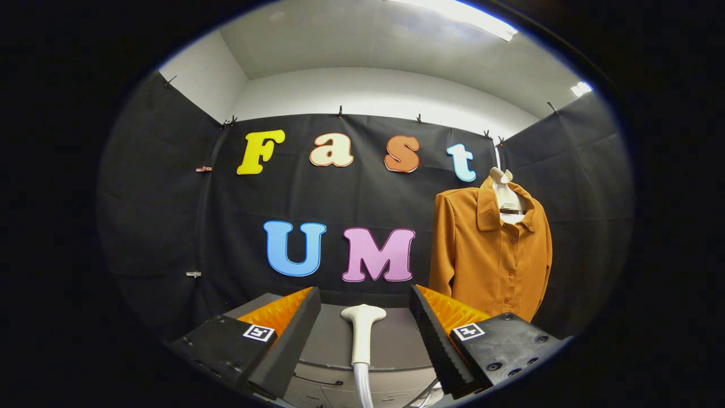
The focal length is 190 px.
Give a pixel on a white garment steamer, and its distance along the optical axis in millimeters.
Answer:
(362, 334), 322 millimeters

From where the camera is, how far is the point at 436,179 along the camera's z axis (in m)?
0.996

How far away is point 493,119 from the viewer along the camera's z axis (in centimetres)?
119.6

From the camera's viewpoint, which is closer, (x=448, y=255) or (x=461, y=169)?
(x=448, y=255)

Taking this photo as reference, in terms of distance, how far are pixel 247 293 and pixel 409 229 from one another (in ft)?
3.293

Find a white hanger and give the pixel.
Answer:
(504, 190)

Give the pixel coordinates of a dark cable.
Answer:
(317, 381)

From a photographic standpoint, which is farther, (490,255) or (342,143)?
(342,143)

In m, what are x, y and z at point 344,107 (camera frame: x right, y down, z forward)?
(-0.151, -0.795, 1.056)

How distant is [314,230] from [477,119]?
5.224 ft

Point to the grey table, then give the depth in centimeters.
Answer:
(396, 340), 32.7 centimeters

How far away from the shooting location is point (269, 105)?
101.8 cm

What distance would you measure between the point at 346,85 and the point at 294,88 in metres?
0.421

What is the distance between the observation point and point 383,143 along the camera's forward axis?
100.1 centimetres

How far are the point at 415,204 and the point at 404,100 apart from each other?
0.925 meters

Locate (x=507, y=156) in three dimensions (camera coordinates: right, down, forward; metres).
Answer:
(1.069, -0.481, 1.044)

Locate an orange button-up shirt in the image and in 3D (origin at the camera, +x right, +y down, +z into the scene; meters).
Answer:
(491,249), at (0.309, 0.108, 0.373)

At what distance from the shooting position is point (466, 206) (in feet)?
1.344

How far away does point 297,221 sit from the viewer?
0.882 metres

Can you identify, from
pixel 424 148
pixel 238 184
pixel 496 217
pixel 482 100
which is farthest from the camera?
pixel 482 100

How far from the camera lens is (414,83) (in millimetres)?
1185

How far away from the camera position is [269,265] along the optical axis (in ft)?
2.729
